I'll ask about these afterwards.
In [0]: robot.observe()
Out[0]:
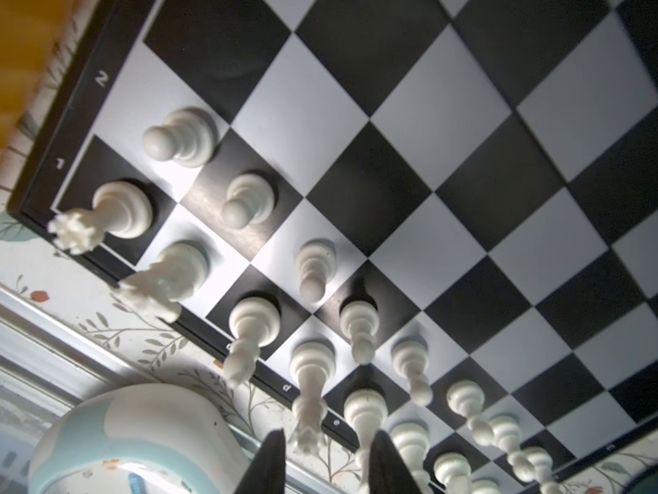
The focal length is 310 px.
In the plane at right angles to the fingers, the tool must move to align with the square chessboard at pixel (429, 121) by 33mm to the right and 83mm up.
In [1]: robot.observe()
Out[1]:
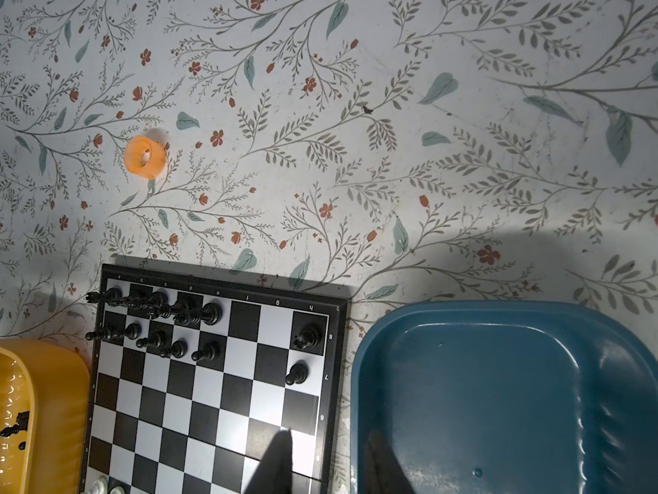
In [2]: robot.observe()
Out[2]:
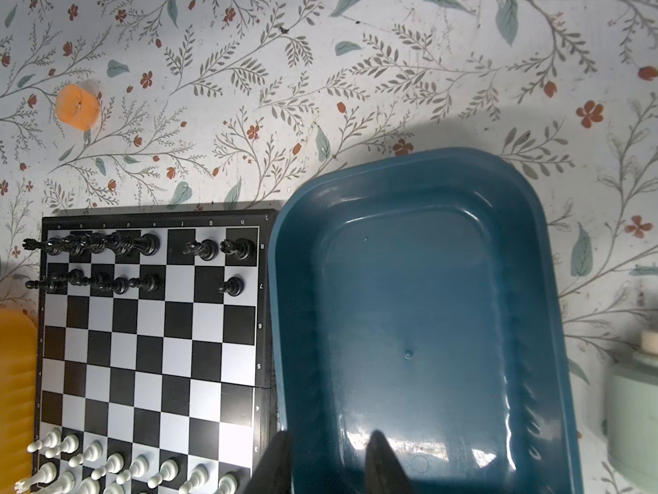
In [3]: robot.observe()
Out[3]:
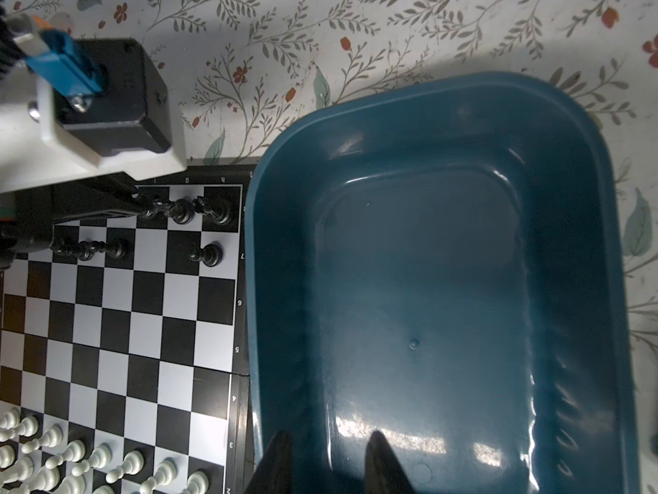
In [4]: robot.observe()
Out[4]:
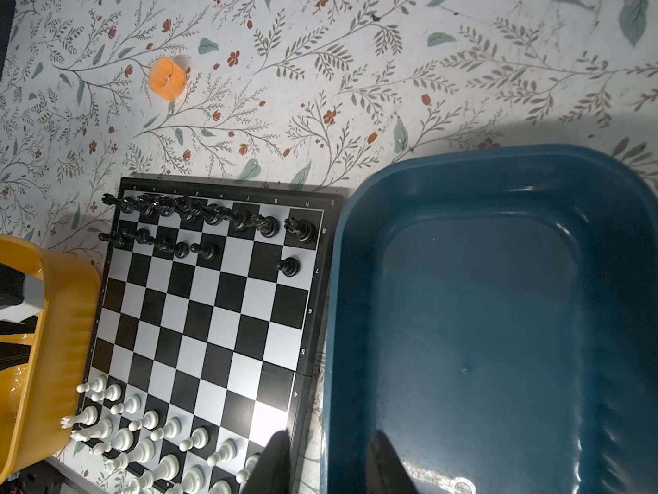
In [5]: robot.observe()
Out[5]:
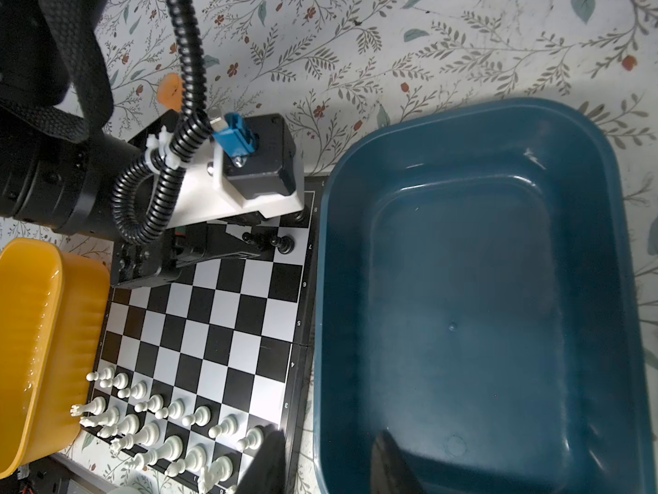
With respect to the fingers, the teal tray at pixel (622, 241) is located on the right.
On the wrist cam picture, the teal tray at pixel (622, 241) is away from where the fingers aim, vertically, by 32mm up.
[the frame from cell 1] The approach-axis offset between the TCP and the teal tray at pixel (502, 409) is 99mm.
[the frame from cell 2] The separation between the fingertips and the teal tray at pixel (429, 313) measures 165mm.
